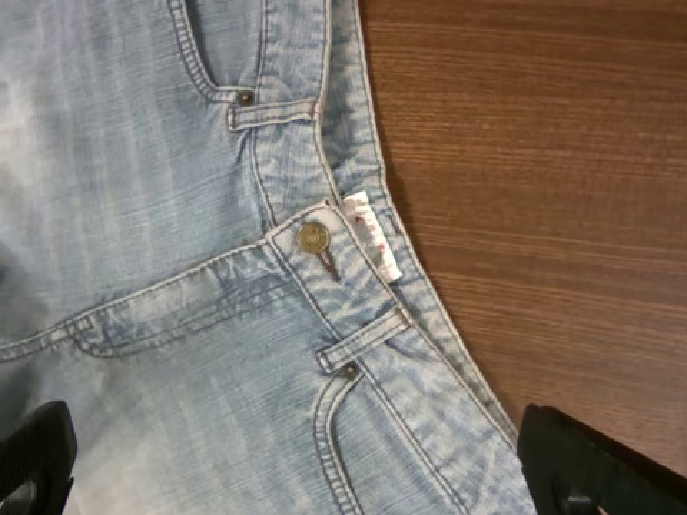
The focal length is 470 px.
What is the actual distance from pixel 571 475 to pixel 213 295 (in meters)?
0.22

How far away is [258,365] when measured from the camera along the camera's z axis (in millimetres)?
266

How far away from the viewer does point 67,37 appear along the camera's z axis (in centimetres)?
27.4

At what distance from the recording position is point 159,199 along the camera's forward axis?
0.885 ft

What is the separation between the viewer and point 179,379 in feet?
0.90

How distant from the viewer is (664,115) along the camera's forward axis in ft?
0.78

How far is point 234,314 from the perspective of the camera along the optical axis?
0.27 metres

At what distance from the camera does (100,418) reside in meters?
0.28

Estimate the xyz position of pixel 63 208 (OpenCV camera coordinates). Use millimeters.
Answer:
(-176, -31, 278)

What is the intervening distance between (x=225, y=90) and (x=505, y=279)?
0.19 m

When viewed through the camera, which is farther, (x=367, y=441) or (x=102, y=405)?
(x=102, y=405)

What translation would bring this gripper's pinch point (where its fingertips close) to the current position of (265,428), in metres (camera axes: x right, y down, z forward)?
(-0.037, 0.064, 0.170)

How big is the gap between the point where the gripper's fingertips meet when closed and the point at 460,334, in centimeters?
17.0

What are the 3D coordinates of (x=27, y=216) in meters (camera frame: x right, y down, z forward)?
(-0.201, -0.026, 0.279)

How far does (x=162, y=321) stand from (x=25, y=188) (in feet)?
0.41

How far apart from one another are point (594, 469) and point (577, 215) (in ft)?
0.63

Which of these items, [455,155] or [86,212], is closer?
[455,155]

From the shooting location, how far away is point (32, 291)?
0.28m

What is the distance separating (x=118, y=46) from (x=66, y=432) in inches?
10.18

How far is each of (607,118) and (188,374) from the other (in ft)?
0.88

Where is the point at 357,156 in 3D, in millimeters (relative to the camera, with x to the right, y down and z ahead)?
(7, -56, 257)

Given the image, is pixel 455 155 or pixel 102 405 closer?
pixel 455 155

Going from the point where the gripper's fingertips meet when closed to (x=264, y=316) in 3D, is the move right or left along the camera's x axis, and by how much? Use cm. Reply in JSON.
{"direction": "left", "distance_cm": 3.8}

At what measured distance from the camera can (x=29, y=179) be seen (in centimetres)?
27.8

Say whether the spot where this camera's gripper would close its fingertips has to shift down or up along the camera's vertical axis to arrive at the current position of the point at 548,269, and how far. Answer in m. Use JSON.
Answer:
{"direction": "up", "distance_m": 0.028}
